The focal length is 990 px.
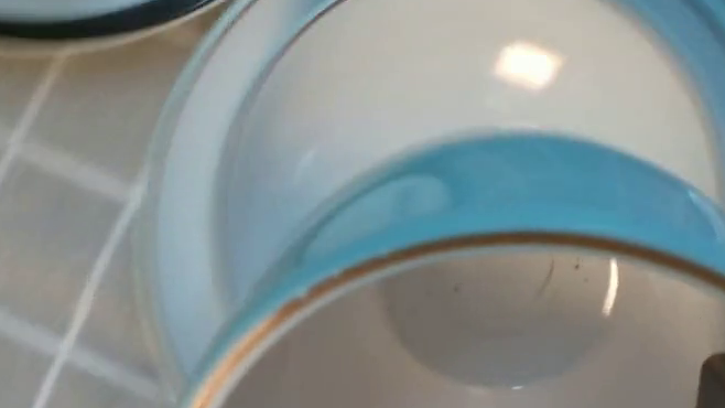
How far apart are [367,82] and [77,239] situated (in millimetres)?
95

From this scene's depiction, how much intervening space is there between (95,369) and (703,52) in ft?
0.630

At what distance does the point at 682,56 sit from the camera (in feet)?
0.886

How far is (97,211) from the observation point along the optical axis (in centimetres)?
29.0

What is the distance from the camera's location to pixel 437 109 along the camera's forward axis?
27.7cm

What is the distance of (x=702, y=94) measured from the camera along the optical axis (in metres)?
0.270

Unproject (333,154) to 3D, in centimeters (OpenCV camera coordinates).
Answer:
(-0.8, -1.4, 27.8)

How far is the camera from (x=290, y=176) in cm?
27.8

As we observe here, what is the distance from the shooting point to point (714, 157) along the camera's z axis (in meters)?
0.269

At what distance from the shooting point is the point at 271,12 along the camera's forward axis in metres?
0.271

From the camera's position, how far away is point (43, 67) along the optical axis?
0.292 metres

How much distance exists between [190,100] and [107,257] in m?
0.054

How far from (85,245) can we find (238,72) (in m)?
0.068

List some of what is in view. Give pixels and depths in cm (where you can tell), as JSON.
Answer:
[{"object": "bowl", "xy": [450, 72], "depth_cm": 27.6}, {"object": "pale cup", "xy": [495, 192]}]

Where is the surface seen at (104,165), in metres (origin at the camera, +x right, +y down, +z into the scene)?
(-0.074, -0.011, 0.290)
